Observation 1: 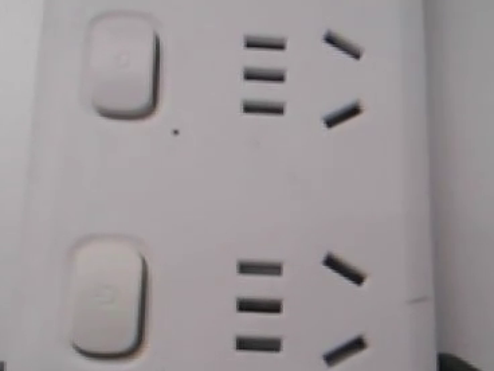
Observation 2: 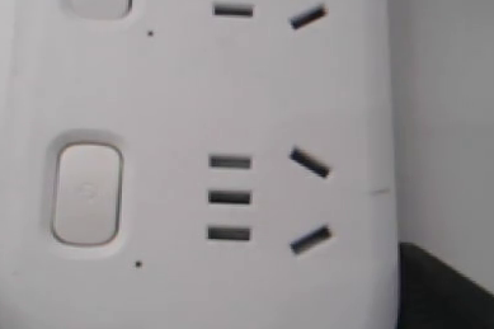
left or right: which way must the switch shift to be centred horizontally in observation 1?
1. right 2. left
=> 1
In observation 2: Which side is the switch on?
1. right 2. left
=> 2
